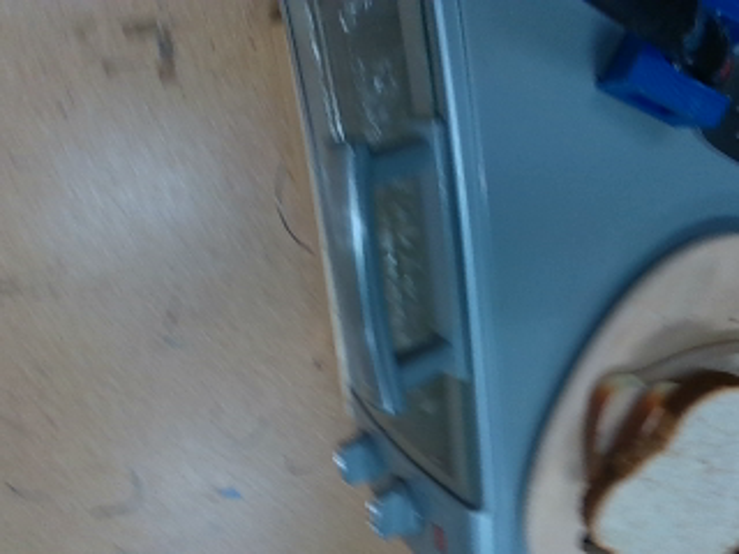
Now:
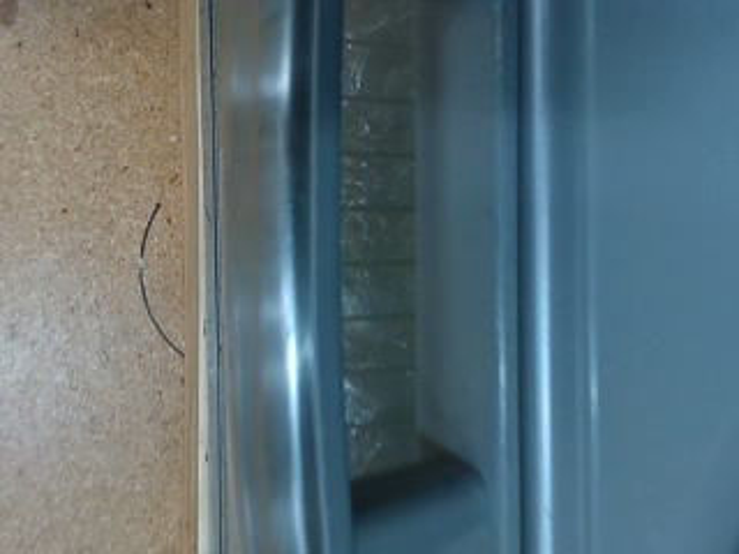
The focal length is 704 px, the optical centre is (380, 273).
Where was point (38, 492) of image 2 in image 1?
[246, 339]
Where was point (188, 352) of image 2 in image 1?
[314, 249]
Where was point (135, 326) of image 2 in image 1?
[280, 239]
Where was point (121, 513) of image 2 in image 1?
[293, 344]
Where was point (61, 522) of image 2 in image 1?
[262, 353]
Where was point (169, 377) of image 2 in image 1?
[306, 264]
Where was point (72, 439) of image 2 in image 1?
[259, 308]
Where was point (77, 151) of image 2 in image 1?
[226, 140]
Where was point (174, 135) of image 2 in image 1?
[281, 115]
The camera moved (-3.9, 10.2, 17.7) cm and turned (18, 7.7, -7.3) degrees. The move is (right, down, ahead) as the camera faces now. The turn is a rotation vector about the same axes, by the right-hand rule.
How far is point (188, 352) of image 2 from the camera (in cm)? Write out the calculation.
In image 1: (314, 249)
Lens distortion: small
Without the rotation = (314, 249) rotated by (-18, -7.7, 7.3) degrees = (201, 462)
Shift in y = 462 − 352 = 110 px
Pixels from centre = 462 − 273 = 189 px
Depth = (focal length × move down − pixels from centre × move ahead) ÷ shift = (704 × 10.2 − 189 × 17.7) ÷ 110 = (7180.8 − 3345.3) ÷ 110 = 3835.5 ÷ 110 = 34.9 cm
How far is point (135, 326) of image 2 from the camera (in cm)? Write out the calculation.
In image 1: (280, 239)
Lens distortion: small
Without the rotation = (280, 239) rotated by (-18, -7.7, 7.3) degrees = (166, 447)
Shift in y = 447 − 326 = 121 px
Pixels from centre = 447 − 273 = 174 px
Depth = (focal length × move down − pixels from centre × move ahead) ÷ shift = (704 × 10.2 − 174 × 17.7) ÷ 121 = (7180.8 − 3079.8) ÷ 121 = 4101 ÷ 121 = 33.9 cm
